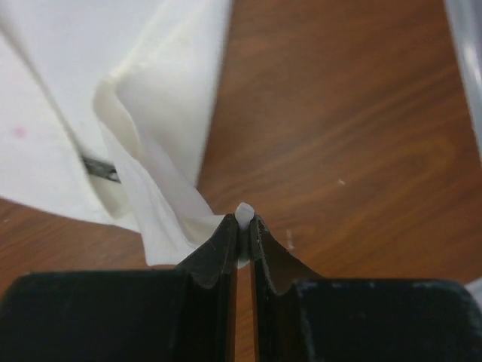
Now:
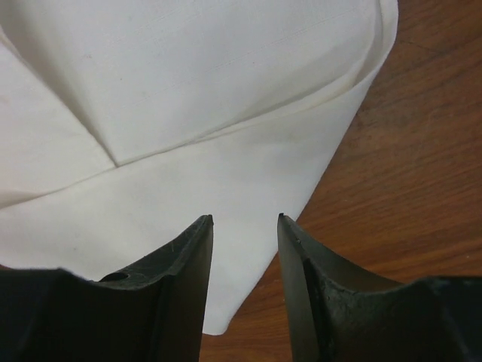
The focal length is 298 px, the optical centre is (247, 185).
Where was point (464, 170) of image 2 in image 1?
[315, 66]
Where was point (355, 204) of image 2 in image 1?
[246, 104]
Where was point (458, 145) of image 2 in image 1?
[305, 46]
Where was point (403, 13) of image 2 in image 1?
out of view
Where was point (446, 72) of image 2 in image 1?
out of view
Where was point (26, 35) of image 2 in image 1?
out of view
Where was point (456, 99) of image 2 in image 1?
[294, 12]
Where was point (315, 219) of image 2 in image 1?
[218, 122]
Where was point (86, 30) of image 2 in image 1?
out of view
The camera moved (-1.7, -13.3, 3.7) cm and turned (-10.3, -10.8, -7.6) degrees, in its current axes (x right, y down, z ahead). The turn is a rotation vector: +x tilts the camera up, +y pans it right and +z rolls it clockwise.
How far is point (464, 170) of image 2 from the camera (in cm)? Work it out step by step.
In image 1: (315, 66)
Lens distortion: small
Without the rotation = (315, 66) rotated by (10.3, 10.8, 7.6) degrees = (410, 3)
Parallax in y = 3 - 170 = -167 px
Pixels from centre = 3 - 185 = -182 px
Depth = (focal length × move down - pixels from centre × move ahead) / parallax = (298 × (-13.3) - (-182) × 3.7) / (-167) = (-3963.4 - (-673.4)) / (-167) = -3290 / (-167) = 19.7 cm
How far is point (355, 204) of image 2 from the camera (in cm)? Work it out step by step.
In image 1: (246, 104)
Lens distortion: small
Without the rotation = (246, 104) rotated by (10.3, 10.8, 7.6) degrees = (320, 45)
Parallax in y = 45 - 204 = -159 px
Pixels from centre = 45 - 185 = -140 px
Depth = (focal length × move down - pixels from centre × move ahead) / parallax = (298 × (-13.3) - (-140) × 3.7) / (-159) = (-3963.4 - (-518)) / (-159) = -3445.4 / (-159) = 21.7 cm
